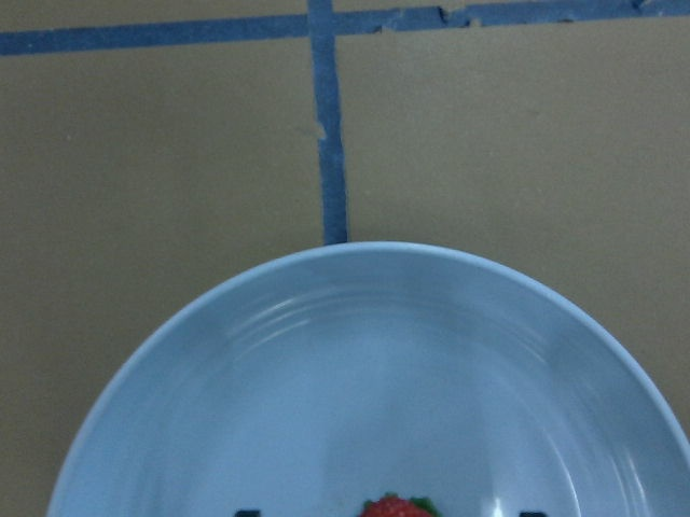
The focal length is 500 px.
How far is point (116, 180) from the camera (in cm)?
18.6
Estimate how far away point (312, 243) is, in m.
0.184
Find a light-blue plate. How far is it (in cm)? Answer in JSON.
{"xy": [346, 374], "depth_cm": 17.6}
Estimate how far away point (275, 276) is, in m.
0.161
